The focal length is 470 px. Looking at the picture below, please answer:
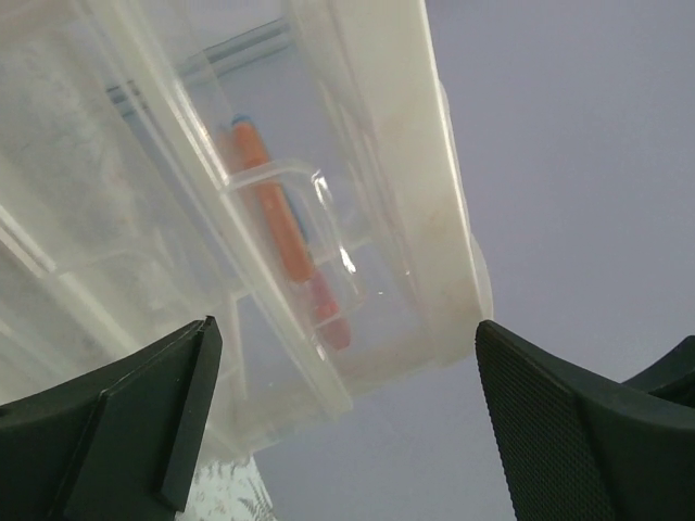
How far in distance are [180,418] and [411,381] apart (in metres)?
0.492

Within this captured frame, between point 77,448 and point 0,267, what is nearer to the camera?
point 77,448

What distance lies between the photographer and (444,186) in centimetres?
19.2

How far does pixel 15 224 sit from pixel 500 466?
1.901 feet

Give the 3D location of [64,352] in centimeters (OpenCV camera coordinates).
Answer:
(-15.9, 5.1, 26.0)

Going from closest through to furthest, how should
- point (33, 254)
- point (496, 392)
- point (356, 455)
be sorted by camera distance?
1. point (496, 392)
2. point (33, 254)
3. point (356, 455)

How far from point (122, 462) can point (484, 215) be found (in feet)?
1.833

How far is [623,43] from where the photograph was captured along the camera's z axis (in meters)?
0.608

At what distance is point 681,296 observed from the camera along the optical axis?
58.2 cm

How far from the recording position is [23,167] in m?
0.305

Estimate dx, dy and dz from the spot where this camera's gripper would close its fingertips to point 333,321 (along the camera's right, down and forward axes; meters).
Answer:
(-0.006, 0.011, 0.093)

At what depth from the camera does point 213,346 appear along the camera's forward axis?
5.57 inches

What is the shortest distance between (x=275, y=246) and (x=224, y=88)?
0.462 meters

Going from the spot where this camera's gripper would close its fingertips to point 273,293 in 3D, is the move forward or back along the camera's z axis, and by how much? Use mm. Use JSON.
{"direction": "forward", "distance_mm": 48}

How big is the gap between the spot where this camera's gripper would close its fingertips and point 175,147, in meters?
0.082

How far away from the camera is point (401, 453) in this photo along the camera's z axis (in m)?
0.572

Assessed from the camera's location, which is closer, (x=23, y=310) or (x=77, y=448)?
(x=77, y=448)

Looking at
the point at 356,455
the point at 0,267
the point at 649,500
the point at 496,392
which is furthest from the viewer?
the point at 356,455

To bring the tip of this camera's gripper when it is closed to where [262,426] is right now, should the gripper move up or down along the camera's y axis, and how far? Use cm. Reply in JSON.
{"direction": "down", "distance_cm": 7.7}

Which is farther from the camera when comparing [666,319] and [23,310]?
[666,319]

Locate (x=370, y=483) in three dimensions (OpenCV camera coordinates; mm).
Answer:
(29, 274, 567)

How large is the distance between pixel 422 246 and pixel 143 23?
0.133m

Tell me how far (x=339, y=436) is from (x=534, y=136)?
45.3 cm

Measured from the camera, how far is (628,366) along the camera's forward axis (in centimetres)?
57.8

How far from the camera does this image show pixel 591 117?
0.599m

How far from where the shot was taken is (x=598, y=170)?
595 millimetres

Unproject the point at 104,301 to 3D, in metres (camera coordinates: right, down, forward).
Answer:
(-0.097, 0.016, 0.186)
